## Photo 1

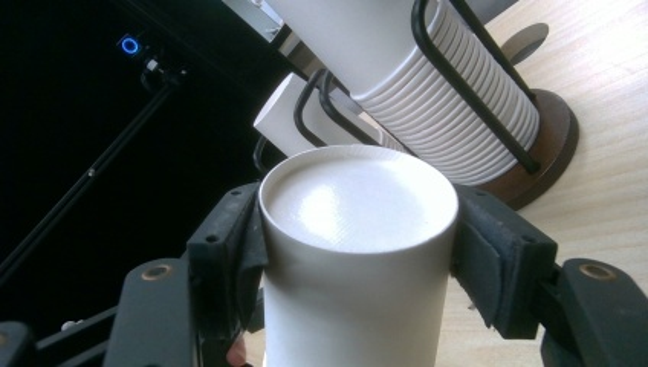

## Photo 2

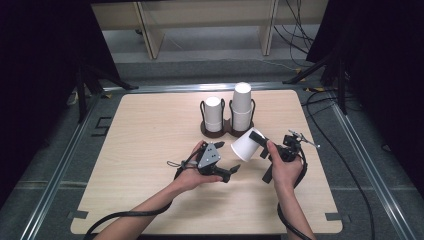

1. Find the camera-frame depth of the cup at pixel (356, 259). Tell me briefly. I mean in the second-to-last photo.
The camera is 72 mm from the cup at pixel (356, 259).
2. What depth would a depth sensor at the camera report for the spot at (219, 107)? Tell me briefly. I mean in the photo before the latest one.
About 1382 mm.
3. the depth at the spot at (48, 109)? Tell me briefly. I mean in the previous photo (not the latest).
Somewhere near 1098 mm.
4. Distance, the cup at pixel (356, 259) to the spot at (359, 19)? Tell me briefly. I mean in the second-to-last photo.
Roughly 138 mm.
